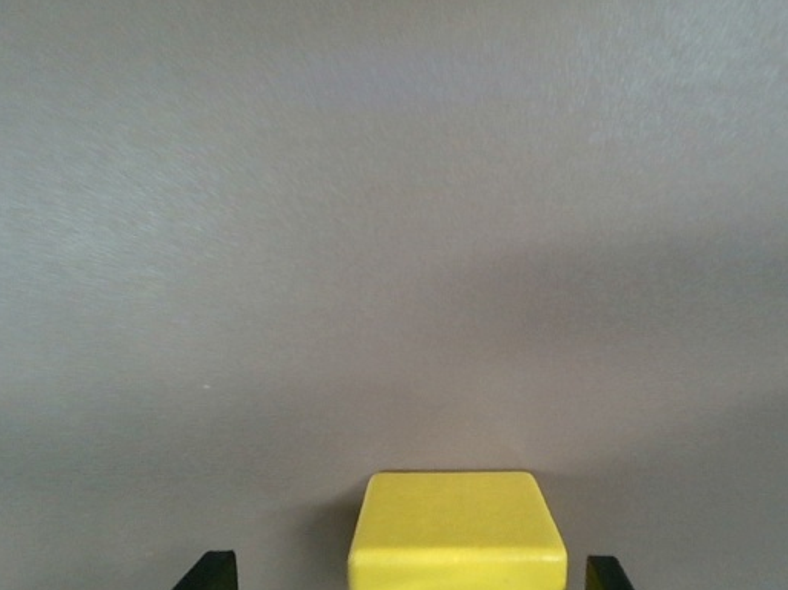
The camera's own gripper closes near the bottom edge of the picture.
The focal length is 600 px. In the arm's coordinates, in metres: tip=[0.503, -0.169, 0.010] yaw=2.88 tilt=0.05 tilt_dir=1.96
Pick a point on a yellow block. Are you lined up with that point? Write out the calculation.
Yellow block: at (457, 552)
Going straight down, the gripper lands at: (417, 570)
Error right in the picture ~ 0.011 m
Error up in the picture ~ 0.017 m
Picture right, in the arm's axes = (cos(yaw), sin(yaw)) = (cos(2.88), sin(2.88)) = (-0.966, 0.259)
Picture up, in the arm's axes = (-sin(yaw), cos(yaw)) = (-0.259, -0.966)
Move = error right * picture right + error up * picture up = 0.011 * (-0.966, 0.259) + 0.017 * (-0.259, -0.966) = (-0.015, -0.014) m
New position = tip + move = (0.503, -0.169) + (-0.015, -0.014) = (0.488, -0.183) m
Length of the move = sqrt((-0.015)**2 + (-0.014)**2) = 0.021 m
Lined up (within 0.02 m)? 0.021 >= 0.02, so no
